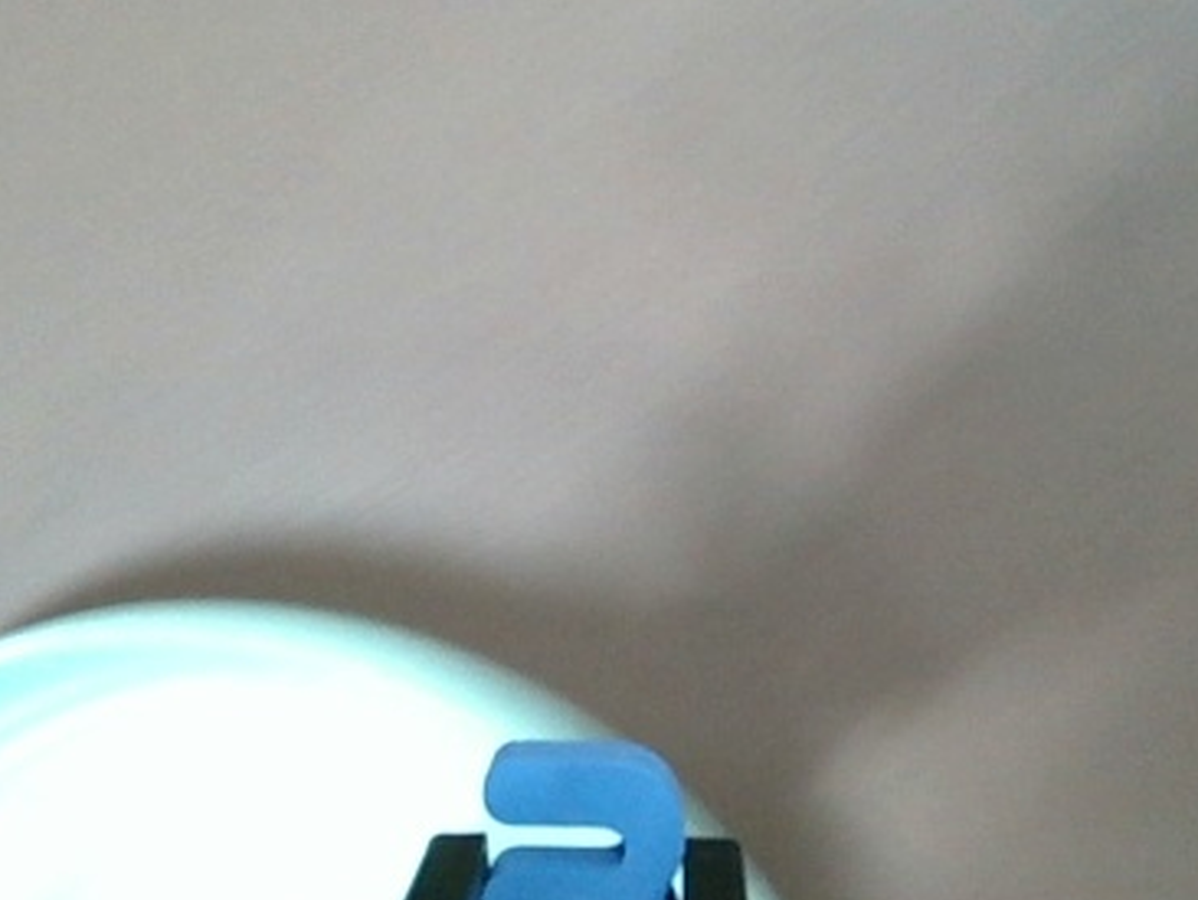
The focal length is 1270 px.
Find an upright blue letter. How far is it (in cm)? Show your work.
Location: (577, 898)
Opposite edges: (486, 893), (675, 893)
Size in pixels = 675 − 486 = 189 px
Physical size ≈ 2.2 cm
Distance = focal length × physical size / size in pixels = 1270 × 2.2 / 189 = 14.8 cm
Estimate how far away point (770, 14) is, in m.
0.20
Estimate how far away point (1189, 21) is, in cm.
19.2
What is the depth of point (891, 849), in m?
0.21
